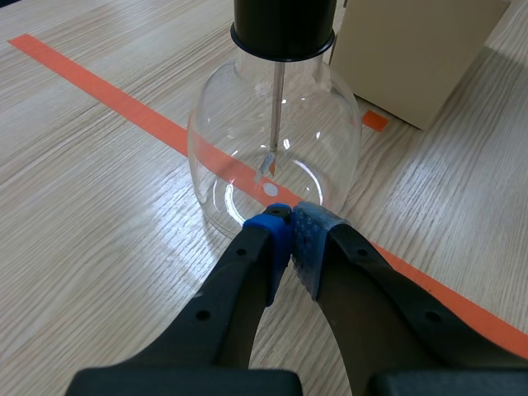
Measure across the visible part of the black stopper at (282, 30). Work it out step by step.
True size ≈ 3.7 cm
Endpoints: (231, 30), (332, 30)
Apparent size = 332 - 231 = 101 px
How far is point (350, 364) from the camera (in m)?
0.09
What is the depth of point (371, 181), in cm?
23.0
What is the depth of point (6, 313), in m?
0.17
